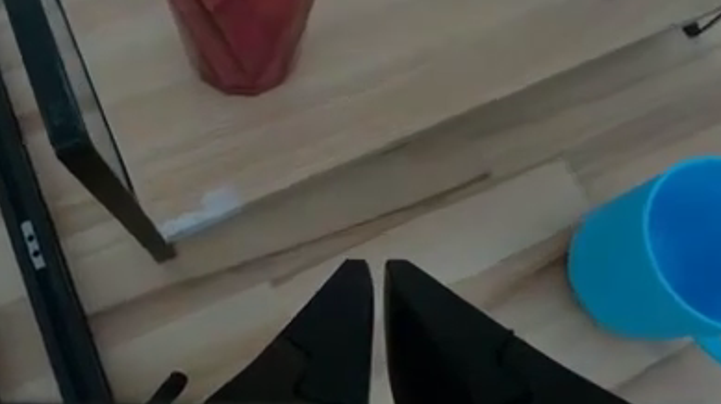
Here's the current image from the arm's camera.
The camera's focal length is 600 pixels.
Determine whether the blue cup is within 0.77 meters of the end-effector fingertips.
Yes.

